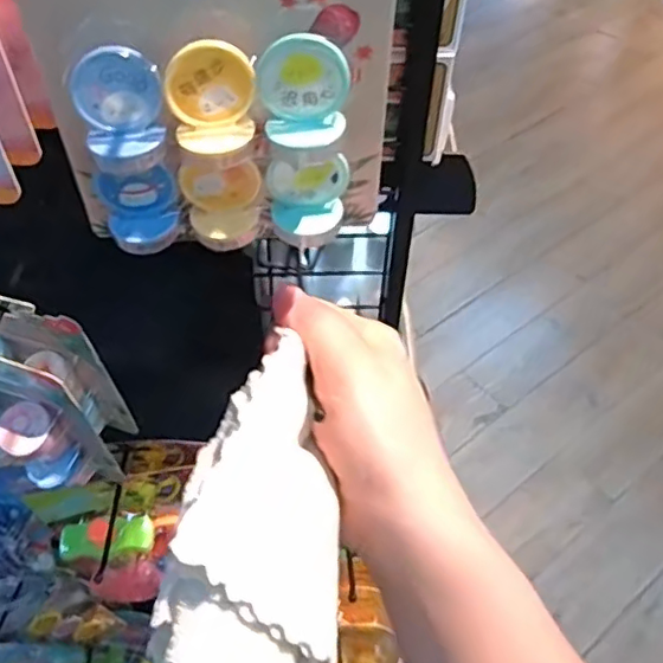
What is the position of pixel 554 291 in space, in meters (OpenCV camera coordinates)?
(0.715, -0.137, 2.299)

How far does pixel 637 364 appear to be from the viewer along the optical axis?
214.2 cm

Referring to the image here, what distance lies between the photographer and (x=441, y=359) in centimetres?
201.1

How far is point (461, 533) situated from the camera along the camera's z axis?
0.26 m

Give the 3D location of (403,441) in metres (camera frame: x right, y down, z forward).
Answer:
(0.025, 0.039, 0.255)

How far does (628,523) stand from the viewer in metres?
1.75

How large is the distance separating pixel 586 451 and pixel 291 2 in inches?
71.03

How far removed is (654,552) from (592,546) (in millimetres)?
141

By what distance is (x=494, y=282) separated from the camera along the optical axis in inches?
91.15

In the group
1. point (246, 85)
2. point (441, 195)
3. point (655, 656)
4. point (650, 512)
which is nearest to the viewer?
point (246, 85)

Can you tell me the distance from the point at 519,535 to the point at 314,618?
147.8 cm

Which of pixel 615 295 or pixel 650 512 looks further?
pixel 615 295

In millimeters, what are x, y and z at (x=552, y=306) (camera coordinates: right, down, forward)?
(692, -89, 2252)

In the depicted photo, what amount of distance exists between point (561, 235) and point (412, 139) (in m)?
2.29

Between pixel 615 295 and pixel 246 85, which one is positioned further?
pixel 615 295

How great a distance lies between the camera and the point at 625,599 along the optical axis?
5.436 feet

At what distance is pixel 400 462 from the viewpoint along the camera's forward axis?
25.5 cm

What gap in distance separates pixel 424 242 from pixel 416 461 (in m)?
2.23

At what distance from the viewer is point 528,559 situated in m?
1.59

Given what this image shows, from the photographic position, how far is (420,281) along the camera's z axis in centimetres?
230.6

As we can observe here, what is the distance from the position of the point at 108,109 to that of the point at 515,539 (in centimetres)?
156.5

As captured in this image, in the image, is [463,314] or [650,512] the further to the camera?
[463,314]

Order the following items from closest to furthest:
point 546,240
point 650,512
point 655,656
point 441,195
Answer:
point 441,195, point 655,656, point 650,512, point 546,240
